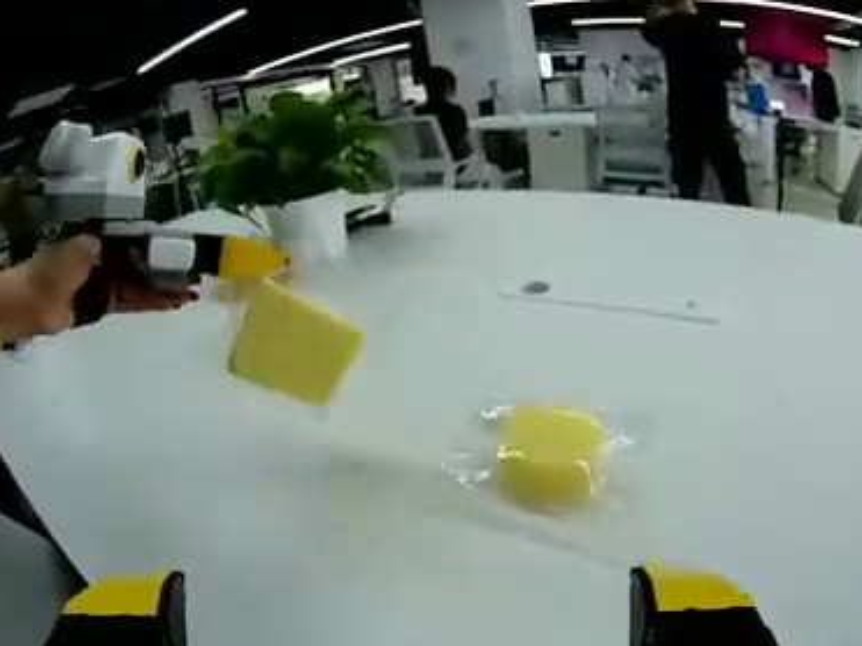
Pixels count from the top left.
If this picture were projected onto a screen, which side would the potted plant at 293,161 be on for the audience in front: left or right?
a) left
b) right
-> a)
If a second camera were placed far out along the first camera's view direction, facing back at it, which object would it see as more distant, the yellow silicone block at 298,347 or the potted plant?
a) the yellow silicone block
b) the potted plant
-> a)
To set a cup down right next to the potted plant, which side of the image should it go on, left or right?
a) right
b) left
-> b)
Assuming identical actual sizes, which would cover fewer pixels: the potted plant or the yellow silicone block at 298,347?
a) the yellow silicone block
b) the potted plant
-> b)
